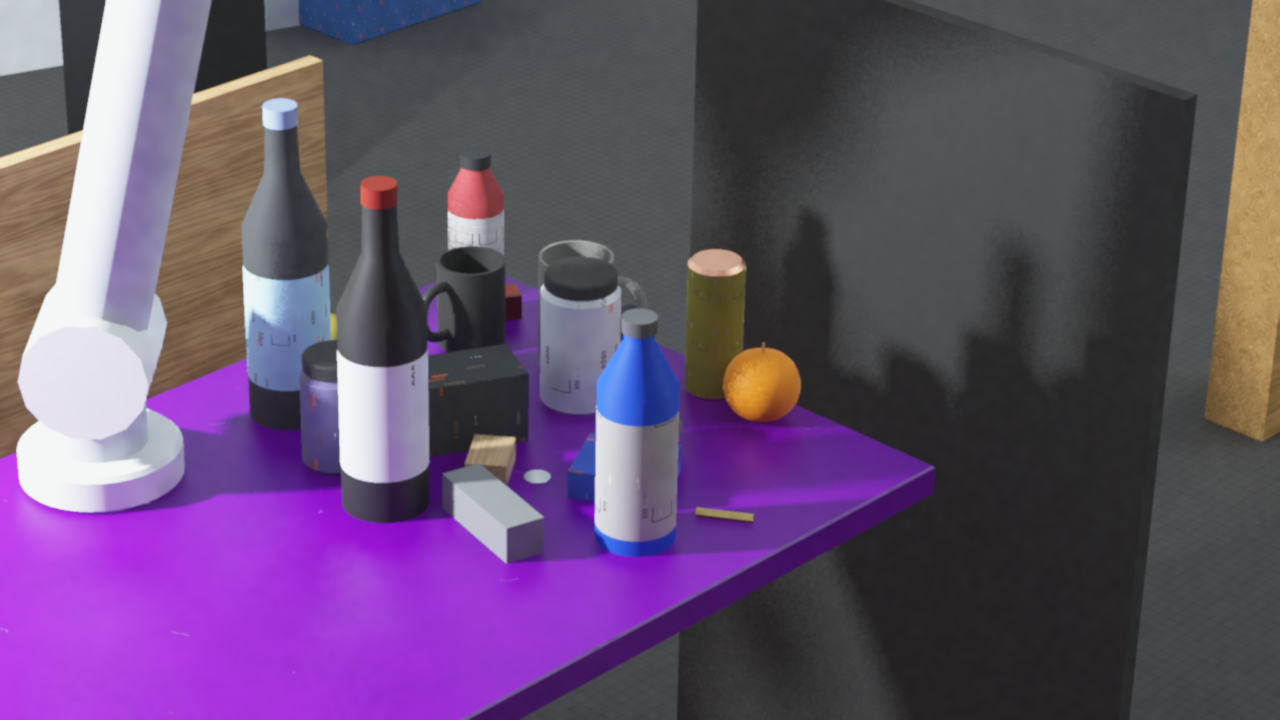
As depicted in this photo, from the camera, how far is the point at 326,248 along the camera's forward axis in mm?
2726

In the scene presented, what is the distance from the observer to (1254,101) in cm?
412.0

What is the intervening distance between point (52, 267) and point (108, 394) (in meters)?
0.46

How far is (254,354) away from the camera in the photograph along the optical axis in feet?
9.03

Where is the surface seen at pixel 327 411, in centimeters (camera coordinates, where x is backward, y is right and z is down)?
(-266.5, -27.1, 4.5)

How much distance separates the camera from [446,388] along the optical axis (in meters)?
2.71

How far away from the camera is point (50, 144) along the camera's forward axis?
297.9cm

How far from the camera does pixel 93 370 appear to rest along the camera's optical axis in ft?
8.47

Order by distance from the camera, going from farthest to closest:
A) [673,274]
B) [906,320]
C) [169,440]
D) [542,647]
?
1. [673,274]
2. [906,320]
3. [169,440]
4. [542,647]

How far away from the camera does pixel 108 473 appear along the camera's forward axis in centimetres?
262.5

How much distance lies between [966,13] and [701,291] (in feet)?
10.24

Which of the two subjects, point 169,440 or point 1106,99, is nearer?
point 169,440

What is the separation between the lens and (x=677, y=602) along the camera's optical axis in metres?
2.52

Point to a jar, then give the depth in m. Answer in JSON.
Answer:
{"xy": [577, 332], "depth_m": 2.761}

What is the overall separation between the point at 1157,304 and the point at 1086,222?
106 mm

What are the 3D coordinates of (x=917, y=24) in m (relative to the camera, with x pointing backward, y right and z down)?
(-3.023, 0.273, -0.331)

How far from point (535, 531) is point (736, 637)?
0.97 meters

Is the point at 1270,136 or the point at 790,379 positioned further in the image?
the point at 1270,136
